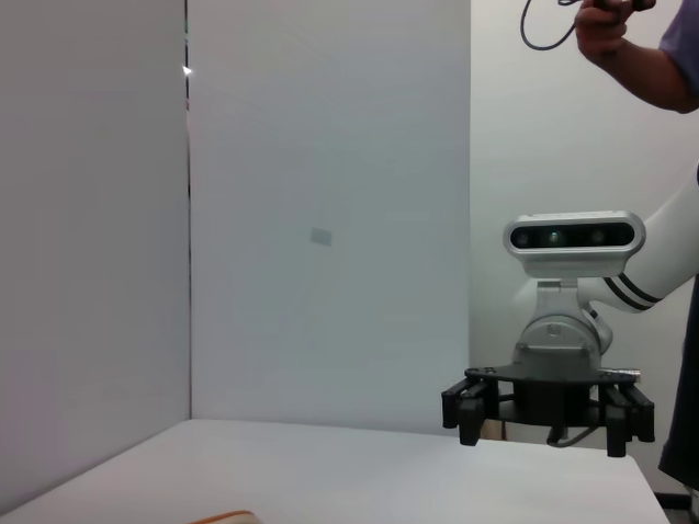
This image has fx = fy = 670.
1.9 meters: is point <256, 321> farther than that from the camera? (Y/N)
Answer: N.
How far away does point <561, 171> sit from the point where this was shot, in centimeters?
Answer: 197.3 centimeters or so.
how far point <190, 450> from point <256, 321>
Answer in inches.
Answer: Looks like 8.3 inches.
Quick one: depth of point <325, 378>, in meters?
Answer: It's 0.939 meters away.
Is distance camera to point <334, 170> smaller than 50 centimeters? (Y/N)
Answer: N.
